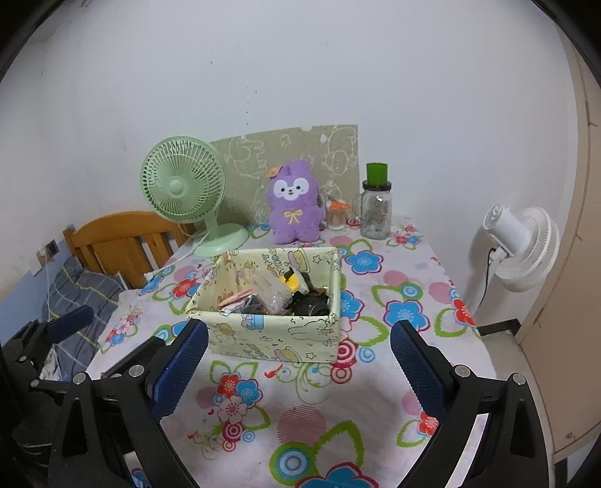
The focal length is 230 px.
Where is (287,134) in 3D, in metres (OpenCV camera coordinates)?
(-0.032, -0.341, 0.577)

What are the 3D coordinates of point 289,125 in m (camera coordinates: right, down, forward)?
(-0.027, -0.363, 0.563)

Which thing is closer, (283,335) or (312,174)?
(283,335)

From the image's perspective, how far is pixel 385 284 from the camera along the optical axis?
41.9cm

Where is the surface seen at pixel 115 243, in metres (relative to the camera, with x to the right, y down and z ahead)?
(-0.824, -0.062, 0.796)

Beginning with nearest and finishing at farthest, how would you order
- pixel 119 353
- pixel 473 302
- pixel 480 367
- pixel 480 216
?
pixel 480 367, pixel 119 353, pixel 480 216, pixel 473 302

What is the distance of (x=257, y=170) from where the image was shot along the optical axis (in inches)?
25.24

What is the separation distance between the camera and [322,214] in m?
0.595

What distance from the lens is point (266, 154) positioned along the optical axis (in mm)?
615

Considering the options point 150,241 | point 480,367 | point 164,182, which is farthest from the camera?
point 150,241

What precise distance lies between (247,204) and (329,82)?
443 mm

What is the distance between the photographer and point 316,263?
0.379 m

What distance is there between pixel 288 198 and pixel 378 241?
250 millimetres

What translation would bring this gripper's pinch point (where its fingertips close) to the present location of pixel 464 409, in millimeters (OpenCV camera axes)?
(50, 11, -83)

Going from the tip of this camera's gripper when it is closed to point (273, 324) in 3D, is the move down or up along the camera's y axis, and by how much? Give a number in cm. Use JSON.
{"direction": "down", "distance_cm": 4.0}

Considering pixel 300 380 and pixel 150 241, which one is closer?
pixel 300 380

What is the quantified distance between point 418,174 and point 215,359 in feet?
2.258

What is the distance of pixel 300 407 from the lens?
244 millimetres

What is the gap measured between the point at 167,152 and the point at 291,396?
51.7cm

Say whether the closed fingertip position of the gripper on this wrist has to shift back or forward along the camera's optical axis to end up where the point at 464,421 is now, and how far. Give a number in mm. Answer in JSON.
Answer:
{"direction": "back", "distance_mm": 88}

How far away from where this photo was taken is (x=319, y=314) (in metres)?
0.296

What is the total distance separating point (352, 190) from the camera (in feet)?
2.119

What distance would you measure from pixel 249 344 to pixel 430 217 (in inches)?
26.01

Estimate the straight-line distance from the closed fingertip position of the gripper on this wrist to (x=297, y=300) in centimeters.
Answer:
19.0

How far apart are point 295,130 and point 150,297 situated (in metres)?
0.572

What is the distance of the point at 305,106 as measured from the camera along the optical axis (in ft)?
1.735
